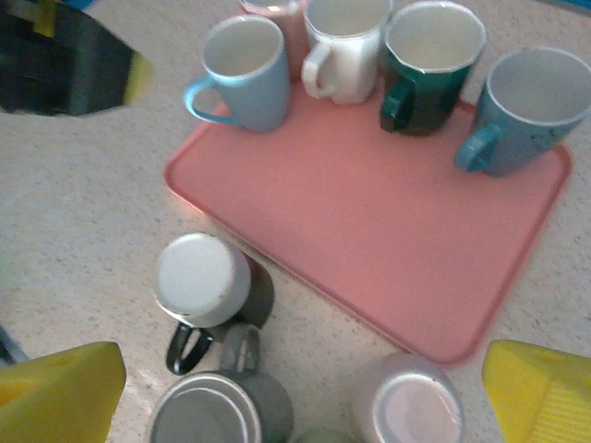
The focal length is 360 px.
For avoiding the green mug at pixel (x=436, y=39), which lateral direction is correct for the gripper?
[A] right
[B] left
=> [B] left
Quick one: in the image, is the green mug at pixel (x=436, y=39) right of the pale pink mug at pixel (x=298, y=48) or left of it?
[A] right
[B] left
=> [A] right
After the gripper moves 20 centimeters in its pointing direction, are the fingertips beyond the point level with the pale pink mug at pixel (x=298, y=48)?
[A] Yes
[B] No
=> [B] No
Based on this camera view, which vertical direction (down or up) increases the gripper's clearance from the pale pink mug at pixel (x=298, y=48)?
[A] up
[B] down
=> [B] down
